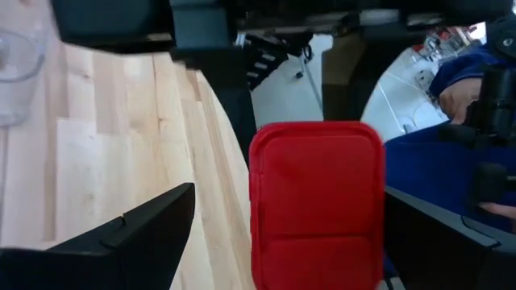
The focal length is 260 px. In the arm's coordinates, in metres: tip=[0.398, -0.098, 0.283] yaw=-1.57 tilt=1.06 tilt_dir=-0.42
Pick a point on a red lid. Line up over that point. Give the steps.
Red lid: at (317, 200)
Where the gripper would land: (284, 193)
Gap right in the image ~ -0.002 m
Gap up in the image ~ -0.010 m
Image right, in the arm's axes = (cos(yaw), sin(yaw)) = (cos(-1.57), sin(-1.57)) = (0.001, -1.000)
Image up, in the arm's axes = (-sin(yaw), cos(yaw)) = (1.000, 0.001)
Move = gap right * image right + gap up * image up = -0.002 * (0.001, -1.000) + (-0.010) * (1.000, 0.001) = (-0.010, 0.002) m
Goal = tip + move = (0.398, -0.098) + (-0.010, 0.002) = (0.388, -0.096) m
Distance to move = sqrt((-0.010)**2 + 0.002**2) = 0.010 m
Lined up before moving (within 0.02 m)? 0.010 < 0.02, so yes
